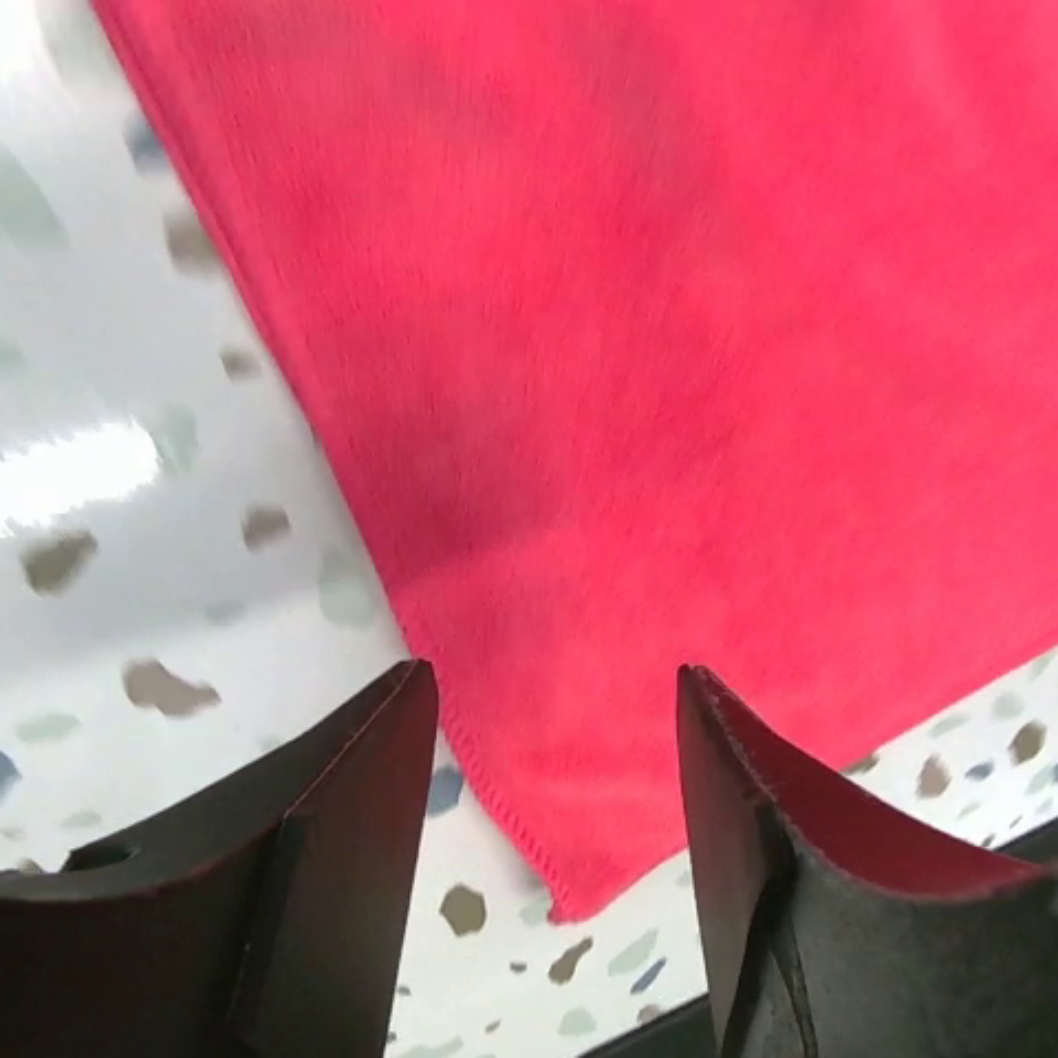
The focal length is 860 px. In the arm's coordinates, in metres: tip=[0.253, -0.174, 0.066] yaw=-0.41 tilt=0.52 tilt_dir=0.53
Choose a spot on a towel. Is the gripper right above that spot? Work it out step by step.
Towel: at (810, 347)
Where the gripper would land: (488, 554)
Offset right in the picture ≈ 0.076 m
Offset up in the picture ≈ 0.042 m
Picture right, in the arm's axes = (cos(yaw), sin(yaw)) = (cos(-0.41), sin(-0.41)) = (0.917, -0.399)
Picture up, in the arm's axes = (-sin(yaw), cos(yaw)) = (0.399, 0.917)
Move = offset right · picture right + offset up · picture up = 0.076 · (0.917, -0.399) + 0.042 · (0.399, 0.917) = (0.086, 0.008) m
New position = tip + move = (0.253, -0.174) + (0.086, 0.008) = (0.339, -0.166) m
Distance to move = √(0.086² + 0.008²) = 0.086 m
Lined up (within 0.02 m)? 0.086 ≥ 0.02, so no
